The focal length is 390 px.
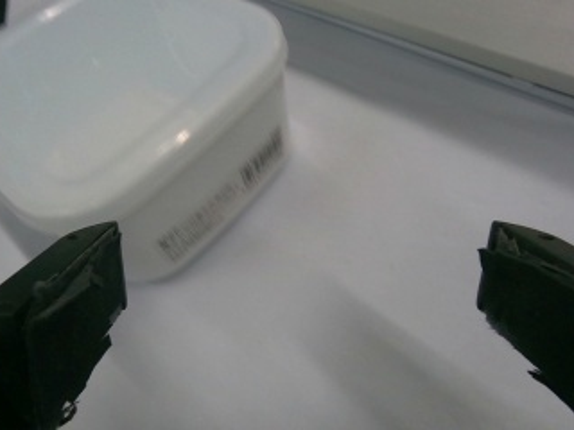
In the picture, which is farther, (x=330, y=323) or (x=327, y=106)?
(x=327, y=106)

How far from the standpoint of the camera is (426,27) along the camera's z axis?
0.687 ft

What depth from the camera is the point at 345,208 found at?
0.573 ft

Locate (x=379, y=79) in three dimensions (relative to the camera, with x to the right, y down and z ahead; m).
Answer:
(0.050, -0.074, 0.215)

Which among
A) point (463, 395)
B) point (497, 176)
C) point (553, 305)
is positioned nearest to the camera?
point (553, 305)

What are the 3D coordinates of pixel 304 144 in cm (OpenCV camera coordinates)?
(0.8, -3.6, 19.7)

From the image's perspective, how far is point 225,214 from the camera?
17.3cm

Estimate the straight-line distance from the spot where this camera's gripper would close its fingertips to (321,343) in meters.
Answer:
0.053

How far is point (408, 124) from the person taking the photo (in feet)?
0.641

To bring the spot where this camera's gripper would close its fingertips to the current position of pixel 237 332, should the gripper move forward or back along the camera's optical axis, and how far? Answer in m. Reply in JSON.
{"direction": "forward", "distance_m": 0.039}

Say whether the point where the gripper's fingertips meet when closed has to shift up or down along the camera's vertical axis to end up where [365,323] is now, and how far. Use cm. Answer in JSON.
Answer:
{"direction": "down", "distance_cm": 3.4}

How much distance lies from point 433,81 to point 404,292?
0.119 m

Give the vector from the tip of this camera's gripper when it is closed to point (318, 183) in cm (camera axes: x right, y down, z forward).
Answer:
(1.2, -2.1, 7.1)

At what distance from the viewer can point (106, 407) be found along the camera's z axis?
14.2 cm

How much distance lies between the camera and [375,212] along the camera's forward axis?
0.563ft

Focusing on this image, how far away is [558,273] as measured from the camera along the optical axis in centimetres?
7.2

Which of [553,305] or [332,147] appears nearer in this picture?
[553,305]

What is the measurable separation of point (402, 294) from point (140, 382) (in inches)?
4.15

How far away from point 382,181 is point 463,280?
5.4 centimetres

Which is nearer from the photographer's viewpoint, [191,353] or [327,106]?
[191,353]

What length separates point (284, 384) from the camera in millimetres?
139

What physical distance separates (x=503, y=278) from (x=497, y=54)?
153 mm

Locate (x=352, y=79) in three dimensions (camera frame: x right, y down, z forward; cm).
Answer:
(3.6, -7.5, 21.8)

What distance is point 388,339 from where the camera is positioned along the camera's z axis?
143 millimetres

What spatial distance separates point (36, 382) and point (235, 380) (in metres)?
0.093

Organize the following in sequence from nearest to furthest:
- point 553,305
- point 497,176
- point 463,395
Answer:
point 553,305 < point 463,395 < point 497,176

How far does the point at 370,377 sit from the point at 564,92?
156mm
